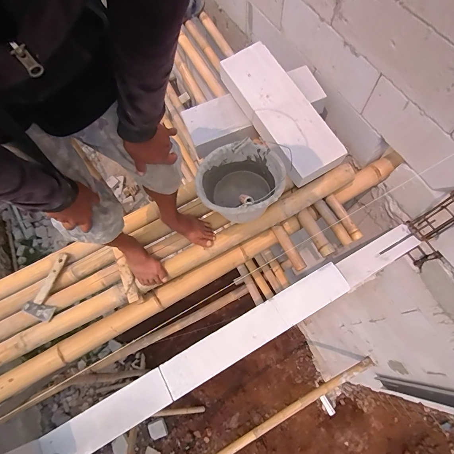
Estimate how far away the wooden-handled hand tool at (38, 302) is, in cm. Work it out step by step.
Edge pixels: (68, 255), (28, 314)
Real size parallel to the image plane: about 25.6 cm
Apparent size = sqrt((68 - 28)^2 + (314 - 255)^2) = 71 px
Focal length: about 300 px
Distance = focal length * real size / apparent size = 300 * 25.6 / 71 = 108.2 cm
